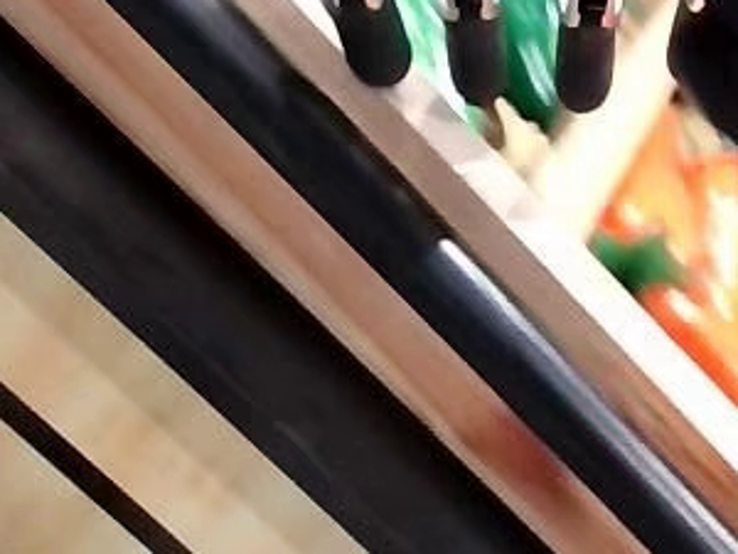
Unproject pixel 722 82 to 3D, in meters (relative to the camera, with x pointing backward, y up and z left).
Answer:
(-0.062, 0.018, -0.032)

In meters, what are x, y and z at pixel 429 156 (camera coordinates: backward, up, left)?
(-0.166, 0.027, -0.014)

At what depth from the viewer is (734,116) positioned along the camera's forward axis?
6.2cm

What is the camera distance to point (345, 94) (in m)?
0.168

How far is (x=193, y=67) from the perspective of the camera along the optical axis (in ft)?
0.565

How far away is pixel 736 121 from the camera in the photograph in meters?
0.062

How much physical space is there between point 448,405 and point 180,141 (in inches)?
3.35

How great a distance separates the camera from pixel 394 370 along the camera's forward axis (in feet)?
0.596

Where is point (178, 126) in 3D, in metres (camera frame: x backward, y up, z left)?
(-0.179, 0.033, 0.040)

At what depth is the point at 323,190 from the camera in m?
0.173

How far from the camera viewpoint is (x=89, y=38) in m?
0.179

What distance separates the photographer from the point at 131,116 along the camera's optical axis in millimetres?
185

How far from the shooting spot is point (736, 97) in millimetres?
61
